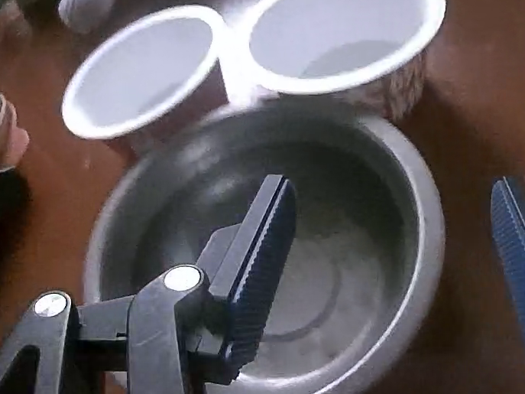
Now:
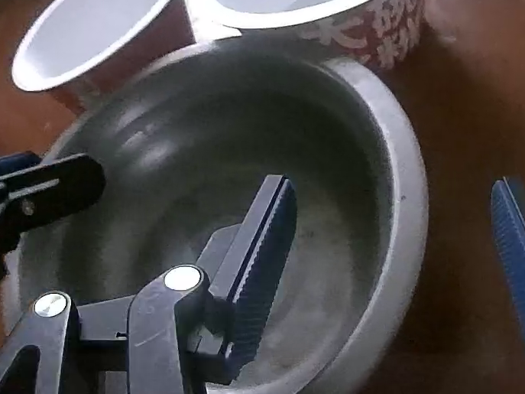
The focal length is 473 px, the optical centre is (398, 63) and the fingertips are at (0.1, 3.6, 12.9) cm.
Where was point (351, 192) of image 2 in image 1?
[378, 219]
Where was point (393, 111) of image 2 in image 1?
[412, 154]
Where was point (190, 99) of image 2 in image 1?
[237, 150]
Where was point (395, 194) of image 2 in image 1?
[419, 216]
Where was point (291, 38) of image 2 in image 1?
[324, 100]
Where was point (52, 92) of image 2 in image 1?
[108, 141]
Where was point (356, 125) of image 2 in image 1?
[381, 166]
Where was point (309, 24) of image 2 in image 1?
[342, 90]
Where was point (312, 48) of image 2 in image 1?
[342, 107]
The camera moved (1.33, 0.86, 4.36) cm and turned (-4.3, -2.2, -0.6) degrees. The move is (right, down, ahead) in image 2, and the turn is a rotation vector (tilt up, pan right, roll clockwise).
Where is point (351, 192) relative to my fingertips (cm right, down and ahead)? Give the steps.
Match in image 1: (378, 219)
Lens distortion: small
Corrected for the turn = (378, 219) rotated by (4.3, 2.2, 0.6) degrees = (395, 180)
Disparity in x = 395 − 351 = 44 px
Pixels from centre = 395 − 398 = -3 px
Depth = (focal length × move right − pixels from centre × move ahead) ÷ disparity = (473 × 1.33 − (-3) × 4.36) ÷ 44 = (629.09 − (-13.08)) ÷ 44 = 642.17 ÷ 44 = 14.6 cm
Right of the camera = (x − centre x) × depth ÷ focal length = (351 − 398) × 14.6 ÷ 473 = -1.5 cm
Down from the camera = (y − centre y) × depth ÷ focal length = (192 − 63) × 14.6 ÷ 473 = 4.0 cm
Offset = (right, down, depth) − fingertips = (-1.5, 4.0, 14.6) − (0.1, 3.6, 12.9) = (-1.6, 0.4, 1.7) cm
Would the fingertips close on that exact spot? no
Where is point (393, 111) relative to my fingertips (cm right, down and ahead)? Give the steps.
Match in image 1: (412, 154)
Lens distortion: small
Corrected for the turn = (412, 154) rotated by (4.3, 2.2, 0.6) degrees = (429, 118)
Disparity in x = 429 − 393 = 36 px
Pixels from centre = 429 − 398 = 31 px
Depth = (focal length × move right − pixels from centre × move ahead) ÷ disparity = (473 × 1.33 − 31 × 4.36) ÷ 36 = (629.09 − 135.16) ÷ 36 = 493.93 ÷ 36 = 13.7 cm
Right of the camera = (x − centre x) × depth ÷ focal length = (393 − 398) × 13.7 ÷ 473 = -0.1 cm
Down from the camera = (y − centre y) × depth ÷ focal length = (111 − 63) × 13.7 ÷ 473 = 1.4 cm
Offset = (right, down, depth) − fingertips = (-0.1, 1.4, 13.7) − (0.1, 3.6, 12.9) = (-0.2, -2.2, 0.8) cm
Would the fingertips close on that exact spot? no
